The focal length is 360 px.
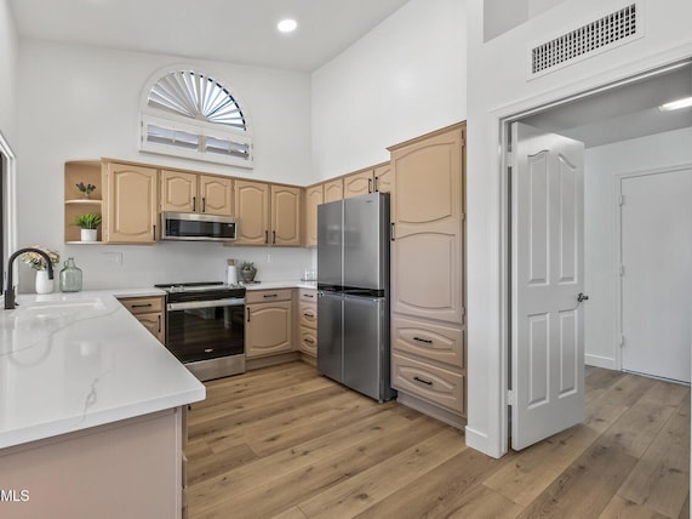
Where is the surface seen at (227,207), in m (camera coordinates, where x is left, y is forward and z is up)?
(1.31, 3.91, 0.56)

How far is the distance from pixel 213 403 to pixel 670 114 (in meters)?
4.55

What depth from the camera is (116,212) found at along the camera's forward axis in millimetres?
3275

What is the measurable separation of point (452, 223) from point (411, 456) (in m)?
1.50

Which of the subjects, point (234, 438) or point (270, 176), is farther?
point (270, 176)

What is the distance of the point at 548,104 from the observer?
196cm

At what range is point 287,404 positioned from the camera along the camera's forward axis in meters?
2.93

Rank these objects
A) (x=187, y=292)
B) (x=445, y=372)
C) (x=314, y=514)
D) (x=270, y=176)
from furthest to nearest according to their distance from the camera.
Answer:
(x=270, y=176) > (x=187, y=292) > (x=445, y=372) > (x=314, y=514)

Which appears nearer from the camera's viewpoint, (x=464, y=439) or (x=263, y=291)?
(x=464, y=439)

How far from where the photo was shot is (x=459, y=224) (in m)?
2.47

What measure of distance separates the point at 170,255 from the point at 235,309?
96 cm

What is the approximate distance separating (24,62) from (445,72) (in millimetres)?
3694

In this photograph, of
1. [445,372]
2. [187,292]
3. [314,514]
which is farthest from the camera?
[187,292]

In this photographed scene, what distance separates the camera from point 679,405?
2.98m

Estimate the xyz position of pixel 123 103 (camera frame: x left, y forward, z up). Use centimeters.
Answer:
(223, 352, 155)

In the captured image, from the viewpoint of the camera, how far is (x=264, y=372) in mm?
3732

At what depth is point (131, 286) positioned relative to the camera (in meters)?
3.58

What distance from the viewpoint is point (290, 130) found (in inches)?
183

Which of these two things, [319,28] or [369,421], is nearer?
[369,421]

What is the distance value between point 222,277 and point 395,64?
2929 mm

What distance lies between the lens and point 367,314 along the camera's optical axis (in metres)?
3.07

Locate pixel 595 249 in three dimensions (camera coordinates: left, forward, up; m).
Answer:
(-2.72, 4.09, 0.11)

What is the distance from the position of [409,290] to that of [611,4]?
1928 millimetres
